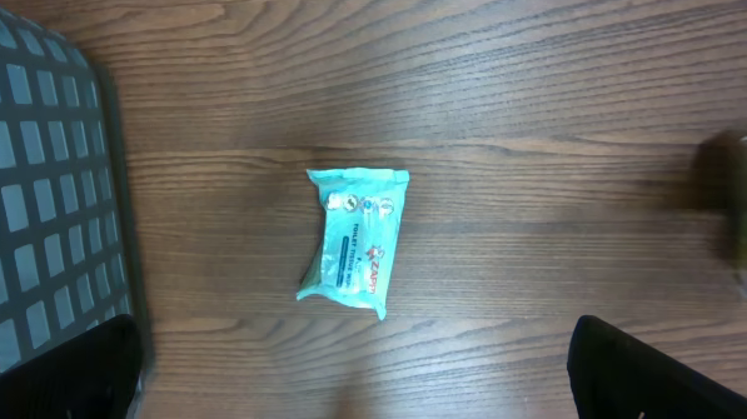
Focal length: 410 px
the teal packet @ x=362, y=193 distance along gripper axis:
23.8 centimeters.
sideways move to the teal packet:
Right by 1.1 centimeters.
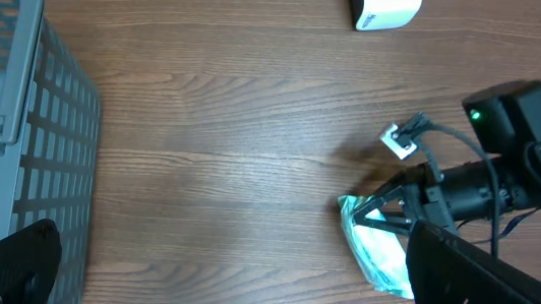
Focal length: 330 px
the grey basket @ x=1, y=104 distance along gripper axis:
13.3 centimeters.
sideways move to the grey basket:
Left by 15.4 centimeters.
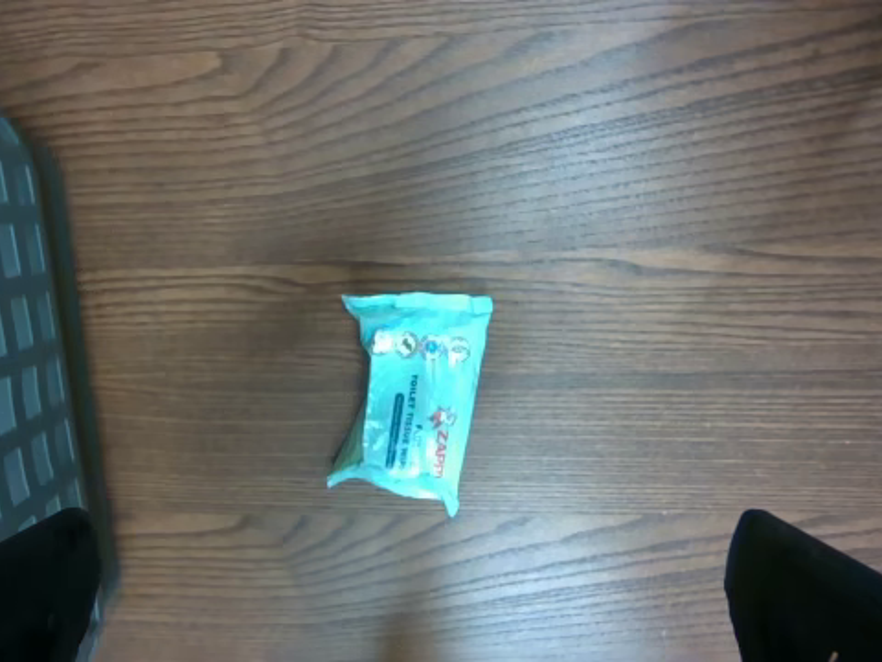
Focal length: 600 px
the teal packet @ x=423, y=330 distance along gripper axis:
23.7 centimeters.
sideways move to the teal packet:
Right by 1.1 centimeters.
